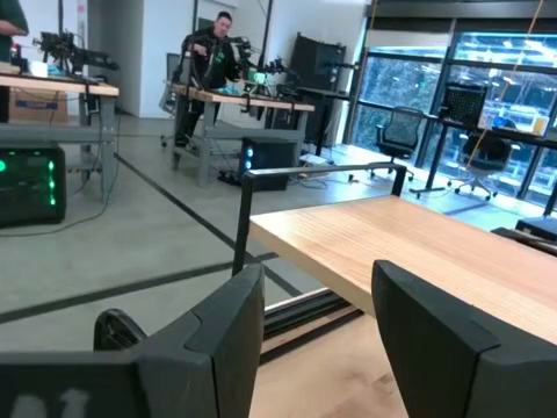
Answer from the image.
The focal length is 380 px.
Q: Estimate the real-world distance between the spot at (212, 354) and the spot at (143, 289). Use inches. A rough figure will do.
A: 77 inches.
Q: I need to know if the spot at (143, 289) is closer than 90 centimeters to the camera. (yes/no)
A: No.
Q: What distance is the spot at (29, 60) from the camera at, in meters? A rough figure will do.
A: 2.40 meters.
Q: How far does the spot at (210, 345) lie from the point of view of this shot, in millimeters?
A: 61 millimeters.
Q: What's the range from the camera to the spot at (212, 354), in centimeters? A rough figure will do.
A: 6 centimeters.
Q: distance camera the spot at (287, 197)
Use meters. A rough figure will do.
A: 3.26 meters.
